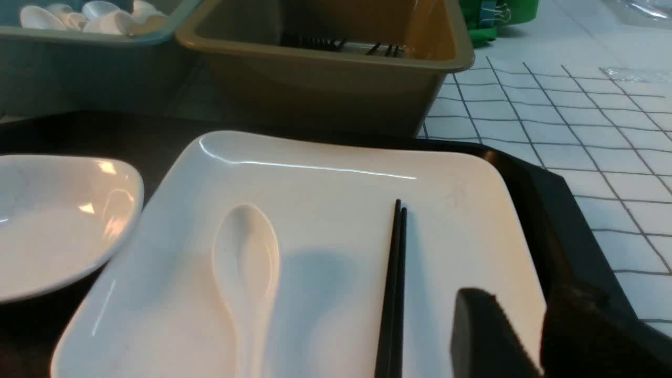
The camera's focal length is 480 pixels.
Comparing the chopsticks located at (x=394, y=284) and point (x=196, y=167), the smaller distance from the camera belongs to the chopsticks located at (x=394, y=284).
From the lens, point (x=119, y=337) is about 9.9 inches away.
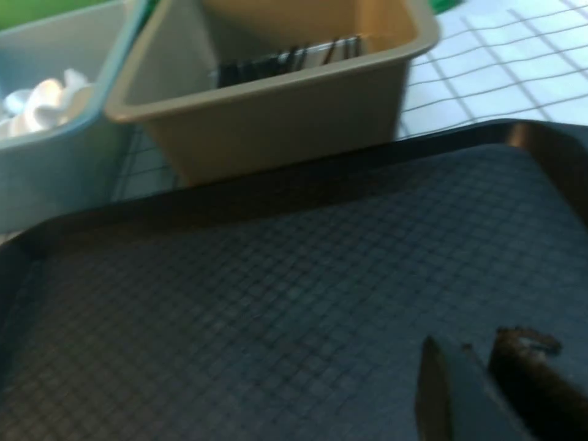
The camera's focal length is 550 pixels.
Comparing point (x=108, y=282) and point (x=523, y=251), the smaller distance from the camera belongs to point (x=523, y=251).
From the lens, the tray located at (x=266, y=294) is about 13.3 inches away.
